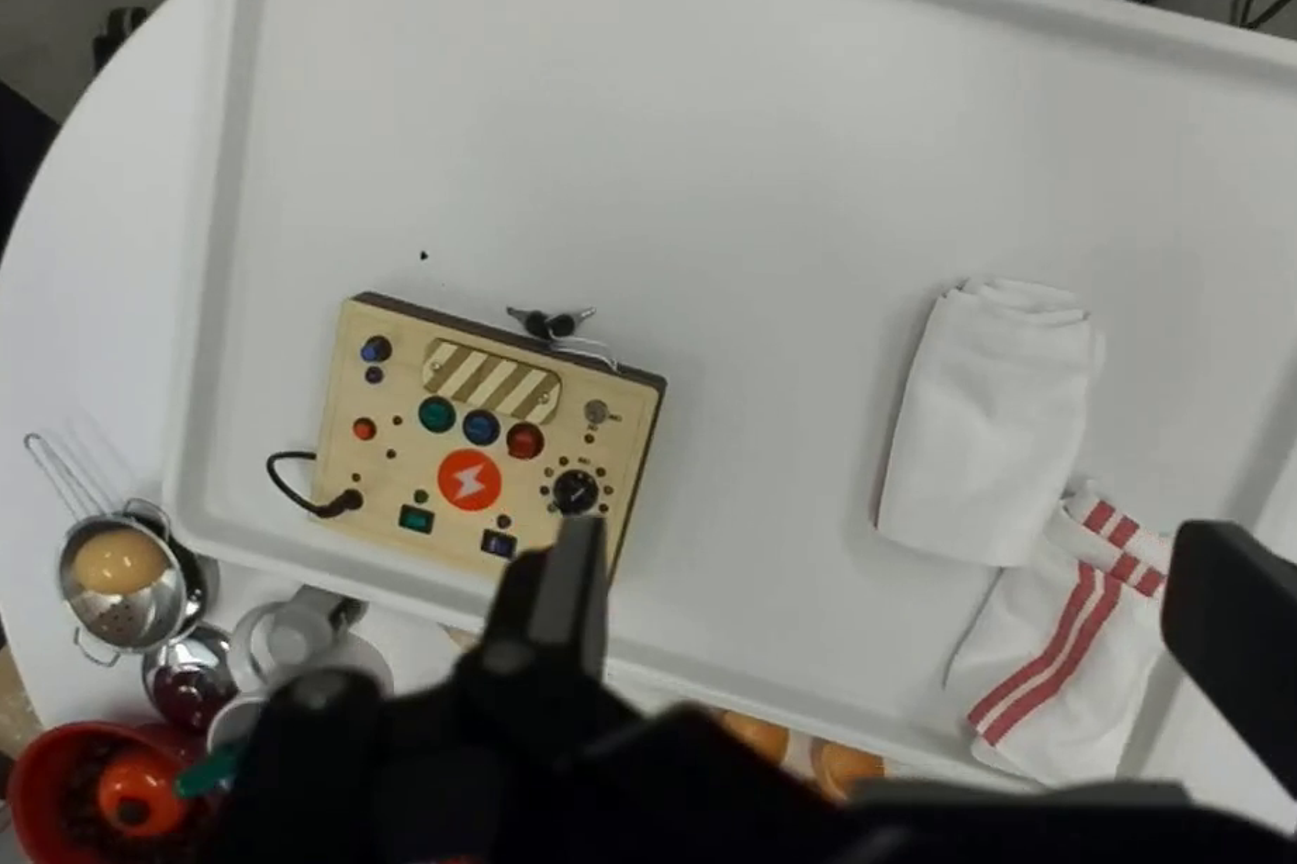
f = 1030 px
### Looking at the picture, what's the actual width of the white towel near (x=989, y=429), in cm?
9.7cm.

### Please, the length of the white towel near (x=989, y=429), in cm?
15.8cm.

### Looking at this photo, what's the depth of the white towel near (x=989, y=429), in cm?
56.9cm.

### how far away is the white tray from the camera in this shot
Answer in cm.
57.9cm.

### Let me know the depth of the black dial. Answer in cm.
61.5cm.

